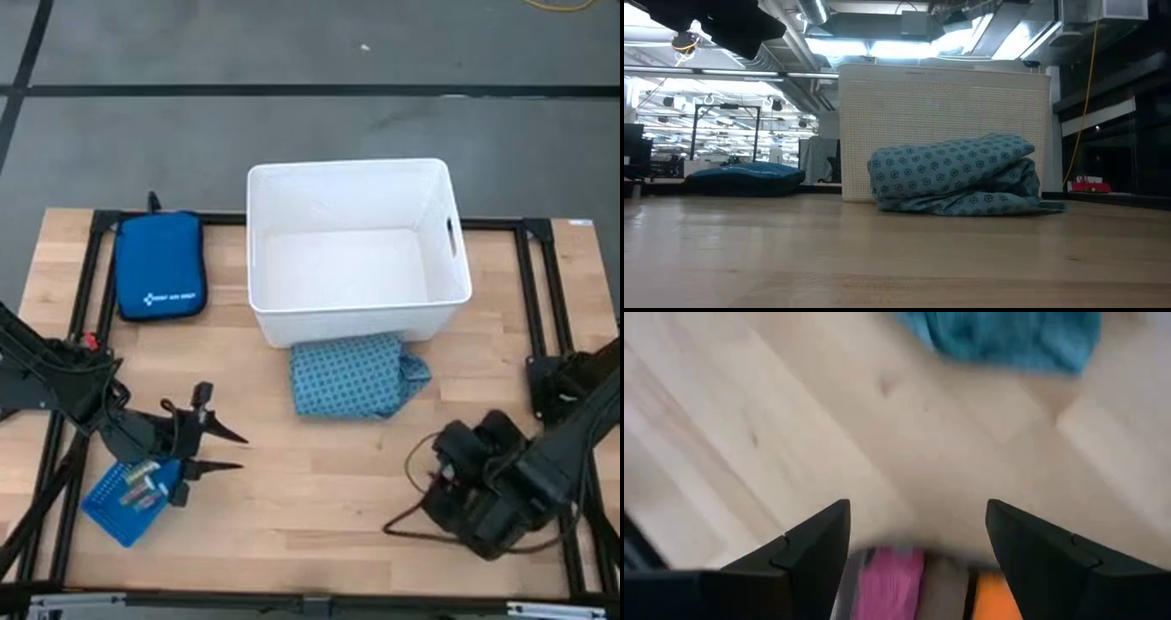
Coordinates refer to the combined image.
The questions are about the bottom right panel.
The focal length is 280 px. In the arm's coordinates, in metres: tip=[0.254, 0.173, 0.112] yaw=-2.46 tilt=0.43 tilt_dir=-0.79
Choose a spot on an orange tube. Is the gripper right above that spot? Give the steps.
Orange tube: at (993, 593)
Spot straight below the gripper: (916, 497)
Error right in the picture ≈ 0.061 m
Error up in the picture ≈ -0.074 m
Picture right, in the arm's axes = (cos(yaw), sin(yaw)) = (cos(-2.46), sin(-2.46)) = (-0.777, -0.630)
Picture up, in the arm's axes = (-sin(yaw), cos(yaw)) = (0.630, -0.777)
Move = error right · picture right + error up · picture up = 0.061 · (-0.777, -0.630) + (-0.074) · (0.630, -0.777) = (-0.094, 0.019) m
New position = tip + move = (0.254, 0.173) + (-0.094, 0.019) = (0.160, 0.192) m
Distance to move = √((-0.094)² + 0.019²) = 0.096 m
Lined up (within 0.02 m)? 0.096 ≥ 0.02, so no
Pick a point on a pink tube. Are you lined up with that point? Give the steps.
Pink tube: at (893, 582)
Spot straight below the gripper: (916, 497)
Error right in the picture ≈ -0.017 m
Error up in the picture ≈ -0.064 m
Picture right, in the arm's axes = (cos(yaw), sin(yaw)) = (cos(-2.46), sin(-2.46)) = (-0.777, -0.630)
Picture up, in the arm's axes = (-sin(yaw), cos(yaw)) = (0.630, -0.777)
Move = error right · picture right + error up · picture up = -0.017 · (-0.777, -0.630) + (-0.064) · (0.630, -0.777) = (-0.027, 0.060) m
New position = tip + move = (0.254, 0.173) + (-0.027, 0.060) = (0.227, 0.233) m
Distance to move = √((-0.027)² + 0.060²) = 0.066 m
Lined up (within 0.02 m)? 0.066 ≥ 0.02, so no
